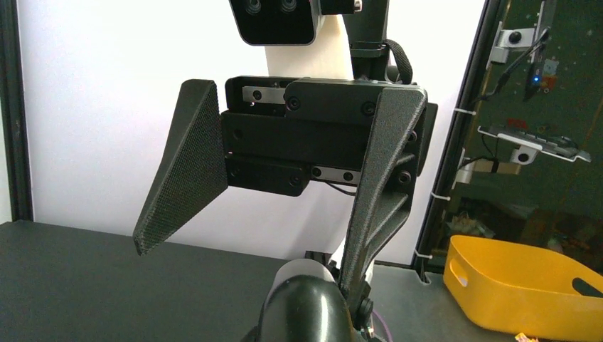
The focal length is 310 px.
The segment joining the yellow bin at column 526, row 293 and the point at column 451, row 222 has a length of 9.1in.
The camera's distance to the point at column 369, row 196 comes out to 4.7in.
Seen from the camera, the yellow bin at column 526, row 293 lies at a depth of 22.4in.
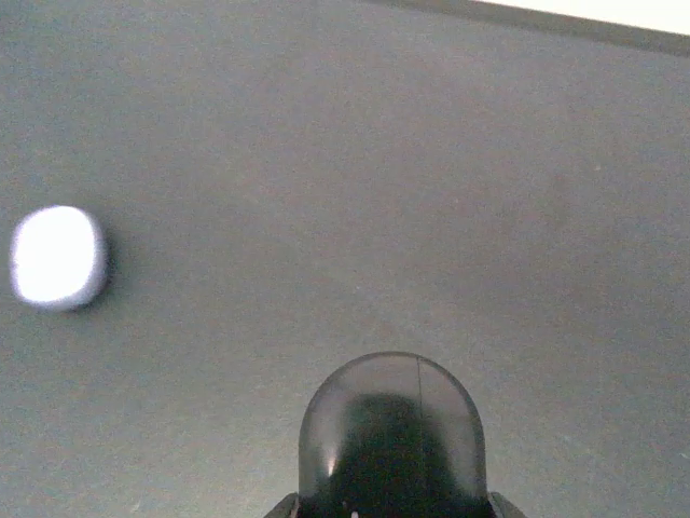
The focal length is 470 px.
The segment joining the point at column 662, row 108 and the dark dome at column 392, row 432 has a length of 12.0in.
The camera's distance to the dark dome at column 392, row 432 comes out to 3.5in.
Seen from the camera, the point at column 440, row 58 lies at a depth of 12.6in.
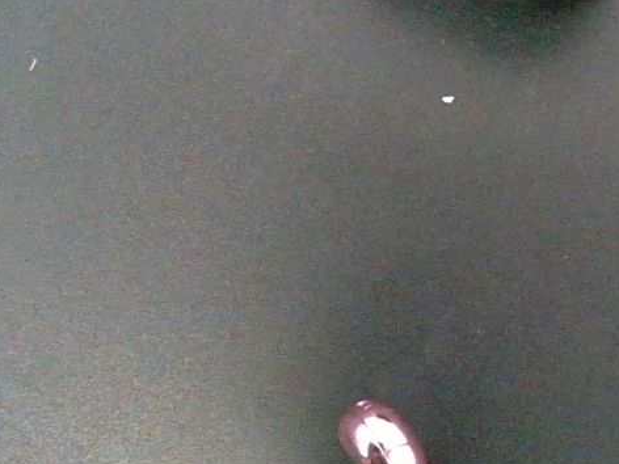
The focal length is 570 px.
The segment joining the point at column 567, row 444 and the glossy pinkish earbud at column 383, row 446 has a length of 1.4in.
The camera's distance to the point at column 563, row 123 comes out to 4.3in.
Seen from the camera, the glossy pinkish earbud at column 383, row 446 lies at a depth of 4.3in.
